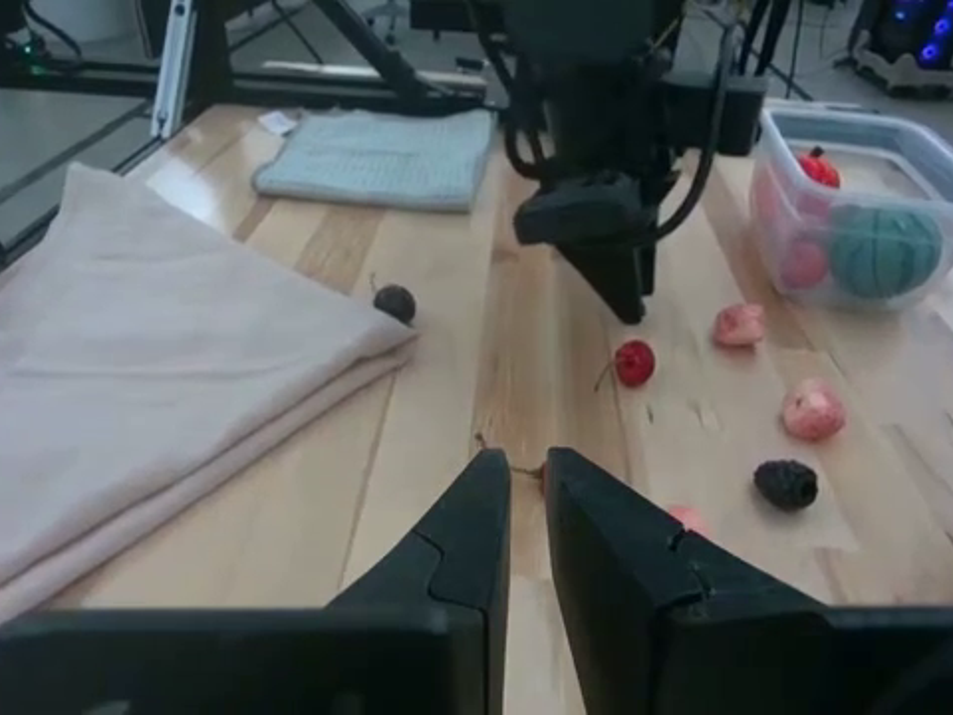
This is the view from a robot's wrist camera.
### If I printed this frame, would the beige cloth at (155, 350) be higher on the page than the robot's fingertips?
Yes.

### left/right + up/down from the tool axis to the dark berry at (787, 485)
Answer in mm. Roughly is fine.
In the wrist camera view, aligning the jaws with the dark berry at (787, 485) takes a move of 131 mm to the right and 96 mm down.

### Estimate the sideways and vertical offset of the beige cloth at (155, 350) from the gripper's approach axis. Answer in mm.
To line the gripper up with the beige cloth at (155, 350) in its own frame, it should move 180 mm to the left and 62 mm down.

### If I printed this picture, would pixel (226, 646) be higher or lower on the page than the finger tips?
Pixel (226, 646) is lower in the picture.

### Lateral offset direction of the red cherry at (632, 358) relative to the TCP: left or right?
To line up with the red cherry at (632, 358), the gripper must shift right.

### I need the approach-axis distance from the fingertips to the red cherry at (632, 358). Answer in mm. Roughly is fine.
Projected onto the approach axis, the distance from the fingertips to the red cherry at (632, 358) comes to 234 mm.

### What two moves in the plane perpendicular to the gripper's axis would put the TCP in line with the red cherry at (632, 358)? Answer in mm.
The in-plane displacement from the gripper axis to the red cherry at (632, 358) amounts to 80 mm to the right and 66 mm down.

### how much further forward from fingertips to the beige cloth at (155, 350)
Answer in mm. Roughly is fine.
The approach-axis offset between the TCP and the beige cloth at (155, 350) is 233 mm.

